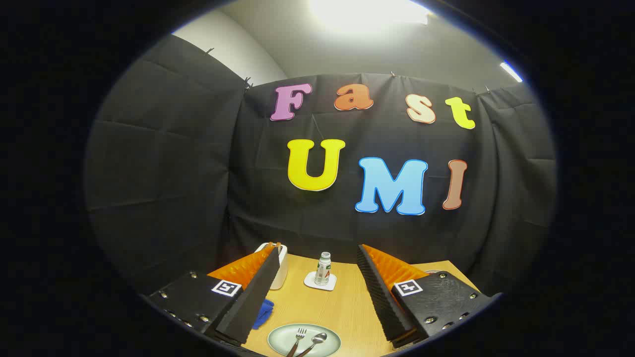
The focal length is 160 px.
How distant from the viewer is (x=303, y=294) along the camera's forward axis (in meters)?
0.46

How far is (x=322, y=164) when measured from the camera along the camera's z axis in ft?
2.58

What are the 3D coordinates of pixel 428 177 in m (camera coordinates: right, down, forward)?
(0.524, -0.019, 0.663)

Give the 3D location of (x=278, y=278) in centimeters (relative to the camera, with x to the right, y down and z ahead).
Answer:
(-16.4, 42.3, 47.7)

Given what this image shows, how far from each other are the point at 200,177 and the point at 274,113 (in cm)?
61.4

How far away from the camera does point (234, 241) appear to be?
2.915 ft

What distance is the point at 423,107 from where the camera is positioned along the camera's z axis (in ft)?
2.15

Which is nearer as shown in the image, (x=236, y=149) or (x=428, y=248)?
(x=428, y=248)

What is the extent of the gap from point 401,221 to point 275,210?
659mm

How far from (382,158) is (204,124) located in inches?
38.14

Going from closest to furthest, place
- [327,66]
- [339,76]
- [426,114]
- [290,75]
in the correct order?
[426,114]
[339,76]
[327,66]
[290,75]

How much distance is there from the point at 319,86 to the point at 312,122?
0.30m

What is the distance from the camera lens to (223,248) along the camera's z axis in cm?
79.7

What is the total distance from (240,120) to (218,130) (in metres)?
0.21

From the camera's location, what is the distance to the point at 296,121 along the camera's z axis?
2.733ft

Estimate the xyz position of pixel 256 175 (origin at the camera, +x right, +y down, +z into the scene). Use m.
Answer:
(-0.378, -0.036, 0.865)

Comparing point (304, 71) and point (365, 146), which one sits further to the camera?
point (304, 71)

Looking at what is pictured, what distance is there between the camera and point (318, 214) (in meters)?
0.78

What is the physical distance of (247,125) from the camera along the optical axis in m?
0.90

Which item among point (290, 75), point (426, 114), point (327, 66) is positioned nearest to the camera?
point (426, 114)

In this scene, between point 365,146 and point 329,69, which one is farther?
point 329,69

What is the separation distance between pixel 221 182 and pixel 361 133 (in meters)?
0.86

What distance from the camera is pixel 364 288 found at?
52.4cm
